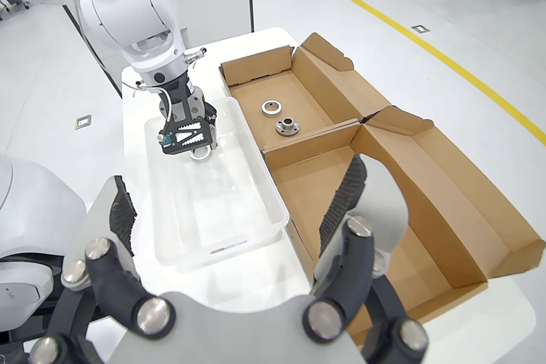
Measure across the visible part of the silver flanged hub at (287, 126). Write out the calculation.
Real span: about 5.5 cm
Opposite edges: (276, 130), (298, 123)
Apparent span = sqrt((298 - 276)^2 + (130 - 123)^2) = 23 px
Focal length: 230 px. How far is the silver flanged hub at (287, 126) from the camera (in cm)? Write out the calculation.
Distance = focal length * real span / apparent span = 230 * 5.5 / 23 = 55.0 cm
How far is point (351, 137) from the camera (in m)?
0.48
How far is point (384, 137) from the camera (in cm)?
45.2
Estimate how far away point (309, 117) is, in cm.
56.0
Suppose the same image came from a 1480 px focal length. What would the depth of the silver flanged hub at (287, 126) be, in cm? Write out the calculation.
Distance = focal length * real span / apparent span = 1480 * 5.5 / 23 = 353.9 cm
